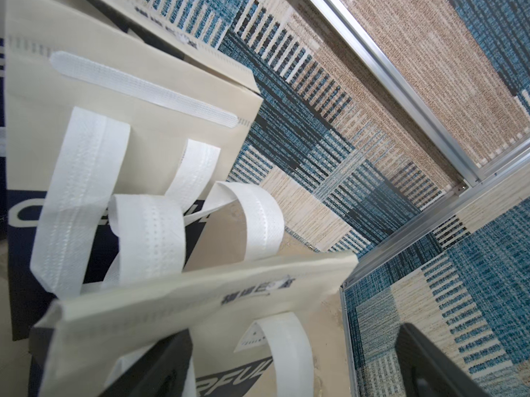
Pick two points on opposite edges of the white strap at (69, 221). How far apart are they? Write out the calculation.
Actual size: about 10.7 cm
Edge pixels: (48, 291), (103, 115)
Apparent size = sqrt((103 - 48)^2 + (291 - 115)^2) = 184 px
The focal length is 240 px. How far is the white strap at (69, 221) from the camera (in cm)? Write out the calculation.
Depth = focal length * actual size / apparent size = 240 * 10.7 / 184 = 14.0 cm
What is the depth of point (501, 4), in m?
0.38
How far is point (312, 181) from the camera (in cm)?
57.8
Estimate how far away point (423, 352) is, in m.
0.08
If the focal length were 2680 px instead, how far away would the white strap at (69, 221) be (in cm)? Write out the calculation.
Depth = focal length * actual size / apparent size = 2680 * 10.7 / 184 = 155.8 cm
